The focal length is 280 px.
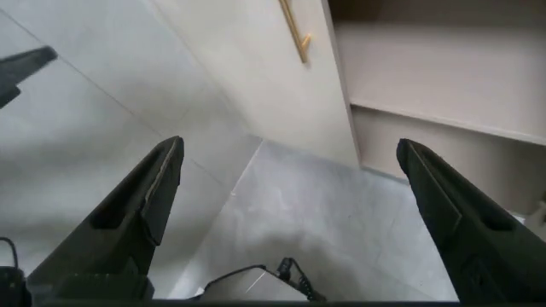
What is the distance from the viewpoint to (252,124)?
35.91 inches

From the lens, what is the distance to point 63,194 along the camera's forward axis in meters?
0.61

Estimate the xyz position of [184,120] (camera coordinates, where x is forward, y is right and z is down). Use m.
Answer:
(0.773, -0.244, -0.091)

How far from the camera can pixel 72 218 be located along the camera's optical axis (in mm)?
644

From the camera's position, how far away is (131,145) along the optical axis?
0.68 m

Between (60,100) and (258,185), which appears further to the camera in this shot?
(258,185)

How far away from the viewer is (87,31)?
1.744 ft

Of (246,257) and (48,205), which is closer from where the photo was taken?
(48,205)

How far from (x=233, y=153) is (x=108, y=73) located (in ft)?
1.54

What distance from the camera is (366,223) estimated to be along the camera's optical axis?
853 mm

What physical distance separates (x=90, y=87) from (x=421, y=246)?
89.7 centimetres

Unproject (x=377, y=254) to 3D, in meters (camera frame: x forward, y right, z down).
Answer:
(0.806, 0.299, 0.290)

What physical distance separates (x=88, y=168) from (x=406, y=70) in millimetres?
733

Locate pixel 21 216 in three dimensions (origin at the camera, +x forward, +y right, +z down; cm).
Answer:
(56.4, -50.9, 12.7)

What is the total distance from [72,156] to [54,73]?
17.3cm

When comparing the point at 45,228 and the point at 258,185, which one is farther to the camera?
the point at 258,185

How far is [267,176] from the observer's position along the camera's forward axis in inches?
41.60

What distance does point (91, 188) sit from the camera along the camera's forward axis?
650 mm

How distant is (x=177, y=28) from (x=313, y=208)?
659mm

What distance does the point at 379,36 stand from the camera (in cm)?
65.6

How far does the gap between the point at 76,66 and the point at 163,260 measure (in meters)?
0.64
